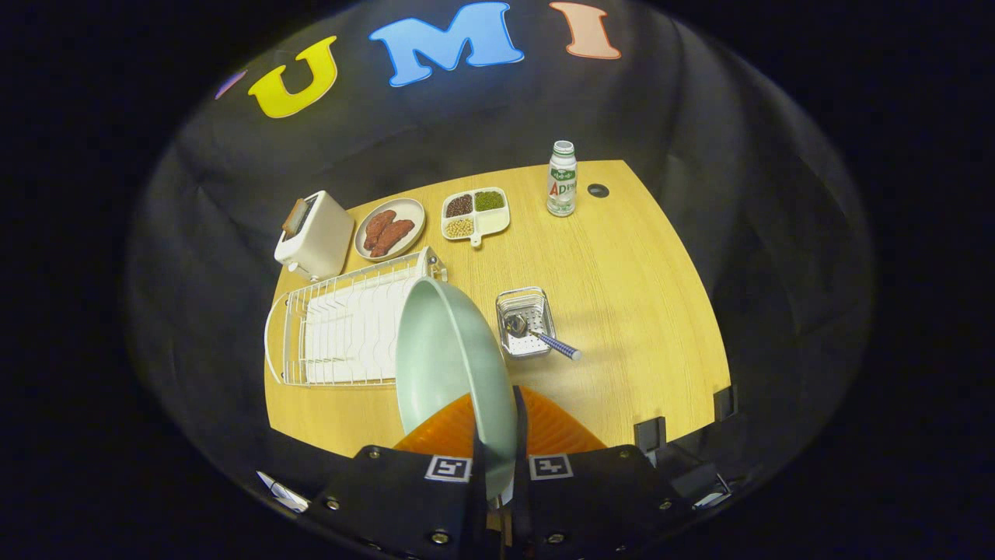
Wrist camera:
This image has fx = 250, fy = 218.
With x increasing rightward, is the step dx from the image centre to the toaster positive?
A: yes
B: no
B
To slide the toaster to the nearest side edge of the photo, which way should it move, right or left?
A: left
B: right
A
